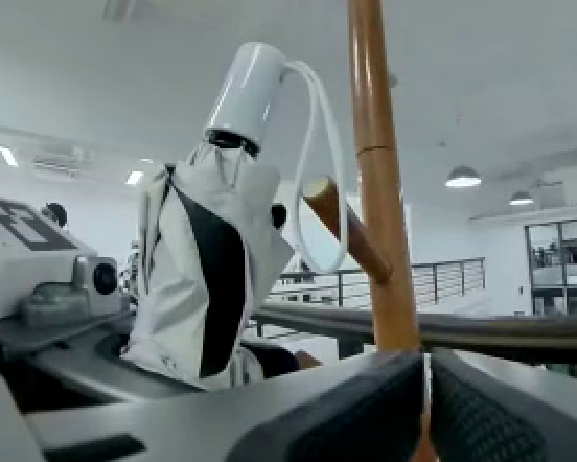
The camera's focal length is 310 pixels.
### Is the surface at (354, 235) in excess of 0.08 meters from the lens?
yes

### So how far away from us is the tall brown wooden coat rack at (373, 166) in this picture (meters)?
0.22 meters

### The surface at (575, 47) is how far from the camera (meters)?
2.15 meters

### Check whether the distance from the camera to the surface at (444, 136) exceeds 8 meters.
no

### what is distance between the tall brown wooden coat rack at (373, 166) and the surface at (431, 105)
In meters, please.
4.43 meters

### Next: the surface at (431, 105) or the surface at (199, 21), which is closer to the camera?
the surface at (199, 21)

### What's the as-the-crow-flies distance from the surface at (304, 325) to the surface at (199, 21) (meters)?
3.40 meters

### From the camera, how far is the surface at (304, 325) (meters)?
0.91 meters

